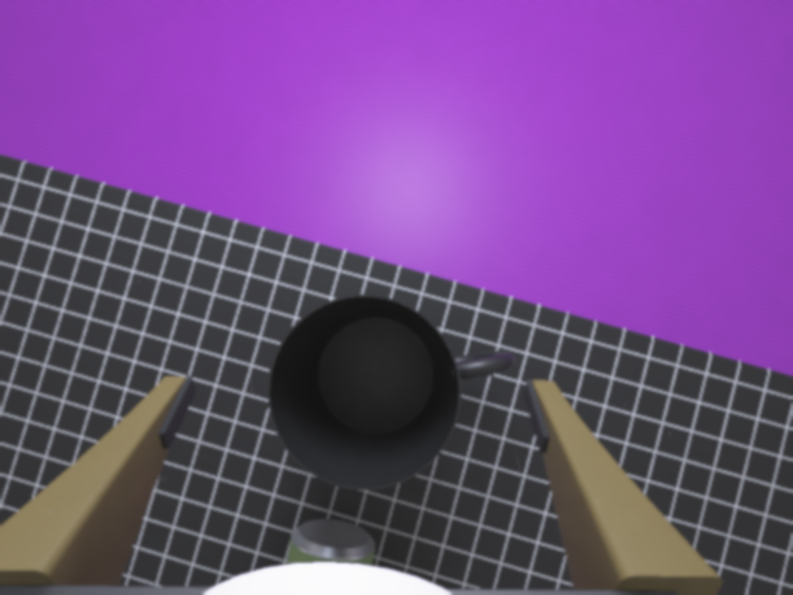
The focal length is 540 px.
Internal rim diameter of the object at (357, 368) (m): 0.097
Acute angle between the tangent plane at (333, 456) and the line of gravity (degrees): 5
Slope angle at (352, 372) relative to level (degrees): 0
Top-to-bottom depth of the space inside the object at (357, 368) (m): 0.092
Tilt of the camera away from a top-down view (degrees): 4
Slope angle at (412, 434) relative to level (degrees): 83
